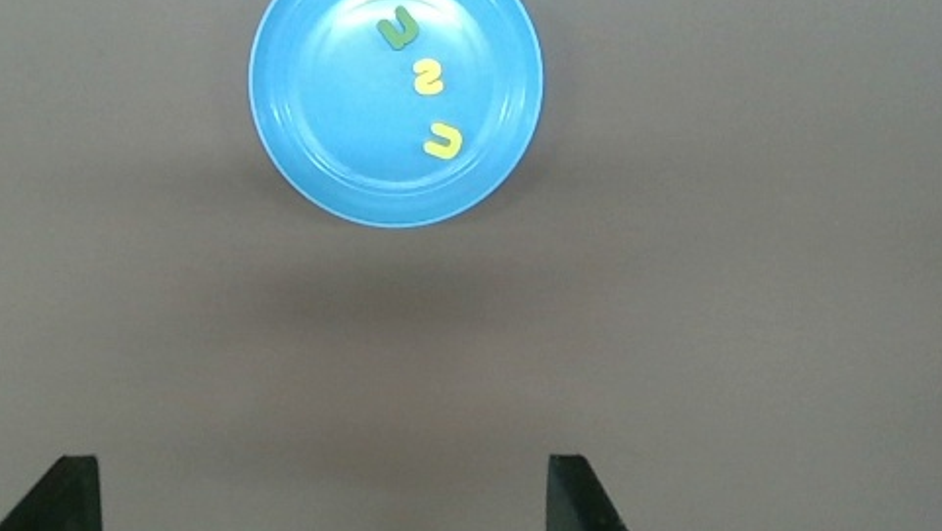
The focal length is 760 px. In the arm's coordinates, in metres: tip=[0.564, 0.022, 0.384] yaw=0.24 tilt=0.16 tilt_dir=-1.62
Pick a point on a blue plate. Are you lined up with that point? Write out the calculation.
Blue plate: pixel (396, 57)
Spot straight below the gripper: (383, 143)
Error right in the picture ≈ 0.010 m
Error up in the picture ≈ 0.059 m
Picture right, in the arm's axes = (cos(yaw), sin(yaw)) = (cos(0.24), sin(0.24)) = (0.971, 0.238)
Picture up, in the arm's axes = (-sin(yaw), cos(yaw)) = (-0.238, 0.971)
Move = error right × picture right + error up × picture up = 0.010 × (0.971, 0.238) + 0.059 × (-0.238, 0.971) = (-0.004, 0.060) m
Goal = tip + move = (0.564, 0.022) + (-0.004, 0.060) = (0.560, 0.082) m
Distance to move = √((-0.004)² + 0.060²) = 0.060 m
Lined up (within 0.02 m)? 0.060 ≥ 0.02, so no
